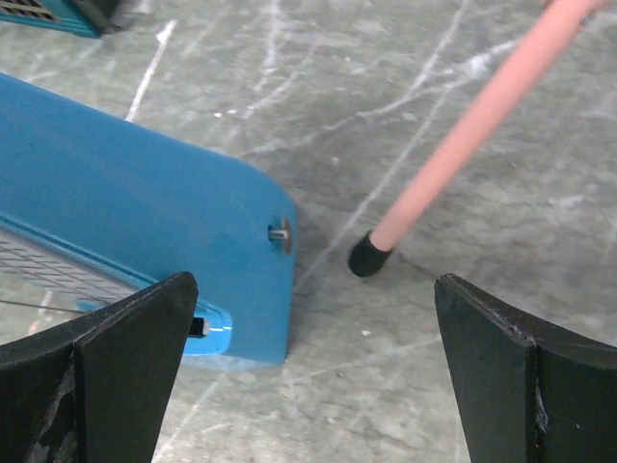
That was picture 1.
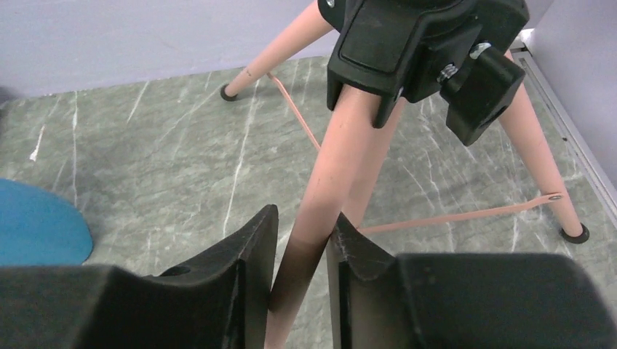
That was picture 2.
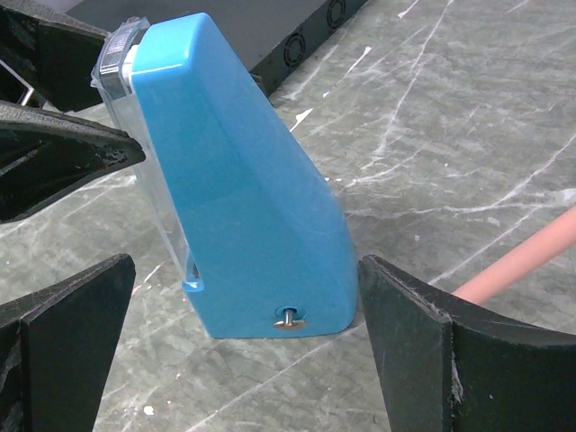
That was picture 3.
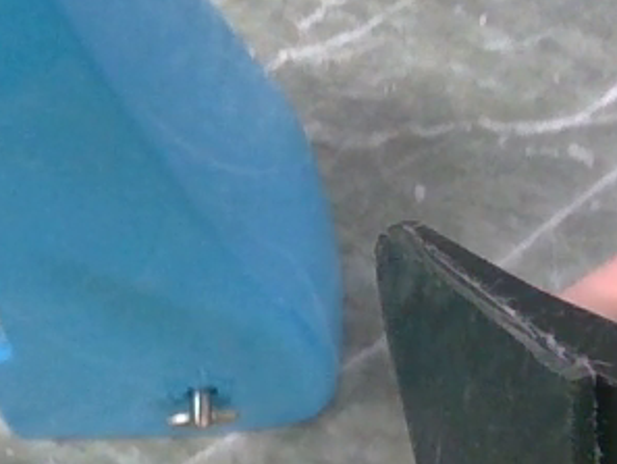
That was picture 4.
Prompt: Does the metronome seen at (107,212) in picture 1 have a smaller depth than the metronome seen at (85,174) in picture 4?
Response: Yes

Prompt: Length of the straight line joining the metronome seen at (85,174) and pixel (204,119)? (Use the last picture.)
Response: 0.031 m

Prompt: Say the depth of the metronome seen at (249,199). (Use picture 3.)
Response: 0.176 m

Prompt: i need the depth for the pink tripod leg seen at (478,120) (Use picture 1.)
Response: 0.156 m

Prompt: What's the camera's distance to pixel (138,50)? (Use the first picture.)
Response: 0.330 m

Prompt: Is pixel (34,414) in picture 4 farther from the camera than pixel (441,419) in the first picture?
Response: Yes

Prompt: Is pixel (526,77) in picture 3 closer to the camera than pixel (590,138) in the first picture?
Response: No

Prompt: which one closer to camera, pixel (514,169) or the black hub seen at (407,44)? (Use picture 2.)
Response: The black hub seen at (407,44)

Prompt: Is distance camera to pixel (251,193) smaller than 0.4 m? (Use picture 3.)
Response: Yes

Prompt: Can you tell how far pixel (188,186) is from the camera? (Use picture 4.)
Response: 0.178 m

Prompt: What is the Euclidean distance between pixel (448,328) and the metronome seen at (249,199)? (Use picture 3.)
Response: 0.110 m

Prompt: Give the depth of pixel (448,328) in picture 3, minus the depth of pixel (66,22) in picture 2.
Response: -0.251 m

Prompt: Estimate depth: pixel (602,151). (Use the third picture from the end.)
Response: 0.363 m

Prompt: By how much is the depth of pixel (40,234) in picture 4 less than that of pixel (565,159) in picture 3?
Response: 0.131 m

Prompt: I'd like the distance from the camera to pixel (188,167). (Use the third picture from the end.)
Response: 0.350 m

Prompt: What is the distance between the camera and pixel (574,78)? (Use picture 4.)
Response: 0.331 m

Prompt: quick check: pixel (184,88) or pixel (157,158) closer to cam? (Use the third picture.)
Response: Pixel (184,88)

